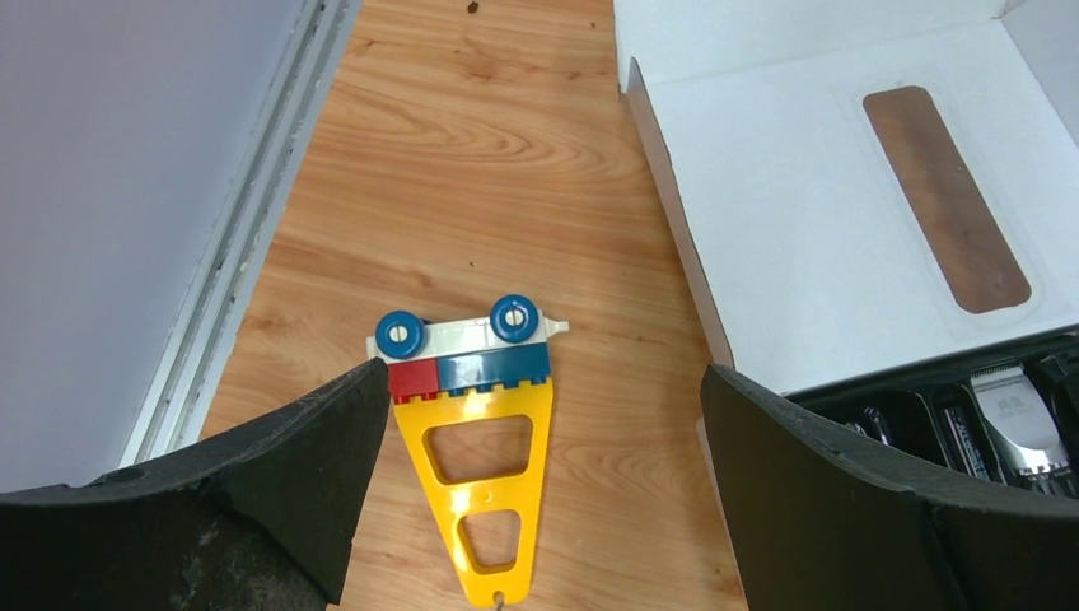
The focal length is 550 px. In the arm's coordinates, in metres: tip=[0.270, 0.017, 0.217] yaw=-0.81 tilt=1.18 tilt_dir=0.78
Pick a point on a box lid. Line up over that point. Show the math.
Box lid: pixel (814, 273)
Where the gripper would land: (552, 433)
Offset right in the picture ≈ 0.149 m
Offset up in the picture ≈ 0.085 m
Picture right, in the arm's axes = (cos(yaw), sin(yaw)) = (cos(-0.81), sin(-0.81)) = (0.689, -0.724)
Picture up, in the arm's axes = (-sin(yaw), cos(yaw)) = (0.724, 0.689)
Move = offset right * picture right + offset up * picture up = 0.149 * (0.689, -0.724) + 0.085 * (0.724, 0.689) = (0.164, -0.049) m
Target = tip + move = (0.270, 0.017) + (0.164, -0.049) = (0.434, -0.032) m
Distance to move = sqrt(0.164^2 + (-0.049)^2) = 0.171 m
Lined up already (within 0.02 m)? 0.171 >= 0.02, so no
